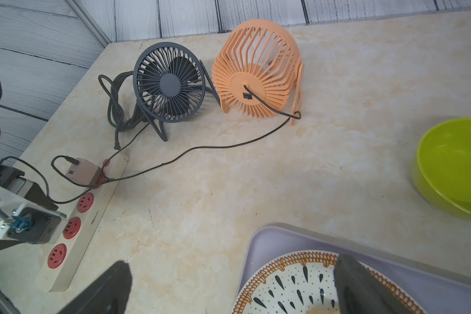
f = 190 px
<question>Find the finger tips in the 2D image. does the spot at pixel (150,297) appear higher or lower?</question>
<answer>In the 2D image, the spot at pixel (150,297) appears lower than the finger tips.</answer>
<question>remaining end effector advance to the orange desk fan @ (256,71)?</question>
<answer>I'd say 25.7 centimetres.</answer>
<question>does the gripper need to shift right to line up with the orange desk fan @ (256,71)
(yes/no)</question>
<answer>Yes.</answer>
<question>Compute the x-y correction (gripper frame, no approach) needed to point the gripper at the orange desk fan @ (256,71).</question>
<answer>Move 5.0 centimetres to the right and 6.4 centimetres up.</answer>
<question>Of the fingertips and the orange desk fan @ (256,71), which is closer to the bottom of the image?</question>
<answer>The fingertips are nearer the bottom of the image than the orange desk fan @ (256,71).</answer>
